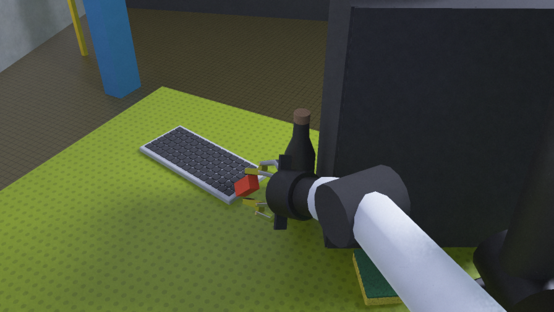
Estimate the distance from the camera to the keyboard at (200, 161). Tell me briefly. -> Roughly 1.045 m.
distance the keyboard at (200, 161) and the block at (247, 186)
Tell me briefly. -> Just about 0.281 m.
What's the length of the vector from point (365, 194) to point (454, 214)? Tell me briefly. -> Straight line: 0.341 m.
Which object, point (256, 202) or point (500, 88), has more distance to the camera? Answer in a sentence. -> The more distant is point (256, 202).
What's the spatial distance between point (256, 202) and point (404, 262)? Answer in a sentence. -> I'd say 0.366 m.
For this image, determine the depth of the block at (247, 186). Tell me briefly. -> Close to 0.797 m.
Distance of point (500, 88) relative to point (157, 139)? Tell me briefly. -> About 0.771 m.
